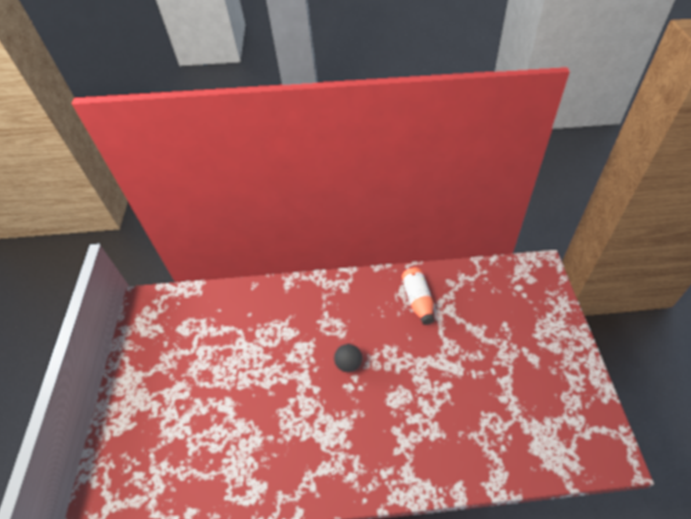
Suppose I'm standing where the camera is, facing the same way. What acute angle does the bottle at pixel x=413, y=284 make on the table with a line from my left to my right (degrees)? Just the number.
79

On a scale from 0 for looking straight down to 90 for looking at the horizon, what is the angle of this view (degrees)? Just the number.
39

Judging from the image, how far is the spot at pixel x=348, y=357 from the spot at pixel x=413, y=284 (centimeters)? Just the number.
24

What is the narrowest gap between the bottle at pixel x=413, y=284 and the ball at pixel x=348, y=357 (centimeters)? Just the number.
16

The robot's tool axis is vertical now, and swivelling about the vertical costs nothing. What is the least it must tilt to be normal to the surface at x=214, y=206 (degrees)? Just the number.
90

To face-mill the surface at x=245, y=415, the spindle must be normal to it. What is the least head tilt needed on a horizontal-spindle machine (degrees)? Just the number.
90

